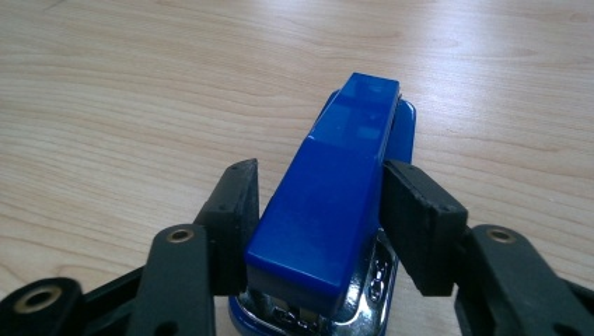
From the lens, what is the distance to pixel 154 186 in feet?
0.495

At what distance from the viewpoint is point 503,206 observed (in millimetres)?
139

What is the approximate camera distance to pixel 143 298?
5.0 centimetres

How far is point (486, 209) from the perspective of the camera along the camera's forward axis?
0.138m

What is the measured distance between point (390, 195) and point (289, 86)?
127mm

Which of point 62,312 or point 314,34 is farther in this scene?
point 314,34

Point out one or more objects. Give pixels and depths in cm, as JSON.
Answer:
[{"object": "stapler", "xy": [329, 210], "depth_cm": 6.5}]

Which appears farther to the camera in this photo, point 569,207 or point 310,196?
point 569,207

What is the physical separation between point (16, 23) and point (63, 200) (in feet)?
0.710

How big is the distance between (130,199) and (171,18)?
17.9 cm

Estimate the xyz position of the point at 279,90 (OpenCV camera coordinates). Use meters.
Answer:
(-0.011, -0.049, 0.193)

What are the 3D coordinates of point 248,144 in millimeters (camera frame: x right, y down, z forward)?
(-26, -12, 166)

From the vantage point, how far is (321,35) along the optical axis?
232mm

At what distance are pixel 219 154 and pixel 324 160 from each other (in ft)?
0.324

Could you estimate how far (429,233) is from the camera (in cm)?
7.0

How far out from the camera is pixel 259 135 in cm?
17.0

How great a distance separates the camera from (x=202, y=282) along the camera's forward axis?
5.4cm

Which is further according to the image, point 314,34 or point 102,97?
point 314,34
